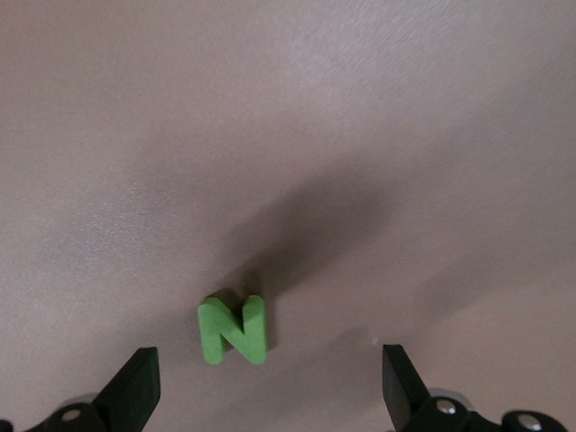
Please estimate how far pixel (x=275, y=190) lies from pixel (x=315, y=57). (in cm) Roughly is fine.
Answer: 6 cm
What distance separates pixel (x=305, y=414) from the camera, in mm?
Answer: 191 mm
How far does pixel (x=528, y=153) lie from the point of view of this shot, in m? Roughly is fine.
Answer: 0.15 m
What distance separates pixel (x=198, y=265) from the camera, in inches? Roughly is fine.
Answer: 7 in
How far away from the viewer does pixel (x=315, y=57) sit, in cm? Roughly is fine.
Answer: 15 cm
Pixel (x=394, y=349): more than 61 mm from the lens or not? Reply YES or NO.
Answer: YES
